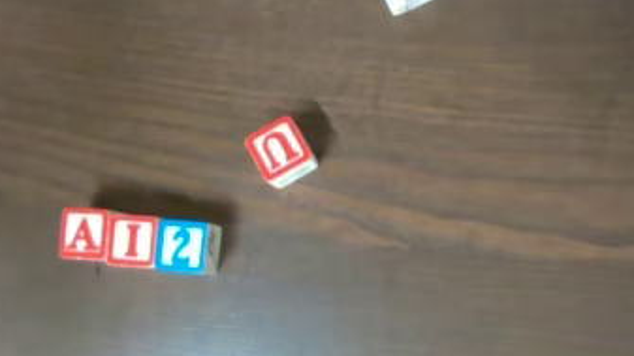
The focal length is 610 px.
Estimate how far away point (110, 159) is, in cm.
39.6
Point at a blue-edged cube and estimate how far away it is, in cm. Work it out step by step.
Position in the image: (187, 245)
Edges: (186, 272), (190, 221)
Span in pixels = √((190 - 186)² + (272 - 221)²) = 51 px
True span ≈ 2.9 cm
Distance from the camera = focal length · true span / span in pixels = 610 · 2.9 / 51 = 34.7 cm
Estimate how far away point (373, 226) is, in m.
0.38
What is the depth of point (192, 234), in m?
0.35
